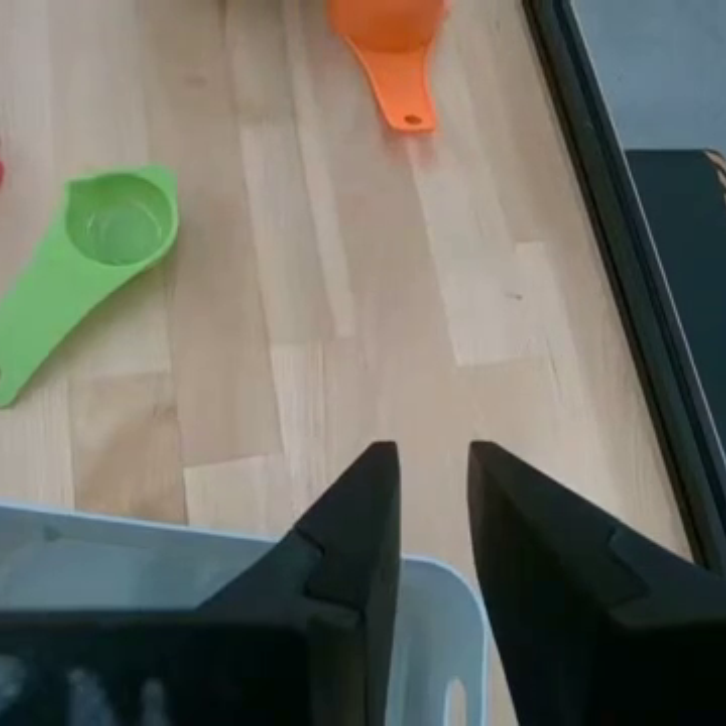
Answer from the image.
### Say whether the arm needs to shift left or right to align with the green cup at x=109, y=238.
Hmm, left.

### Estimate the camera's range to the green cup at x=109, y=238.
Maybe 313 mm.

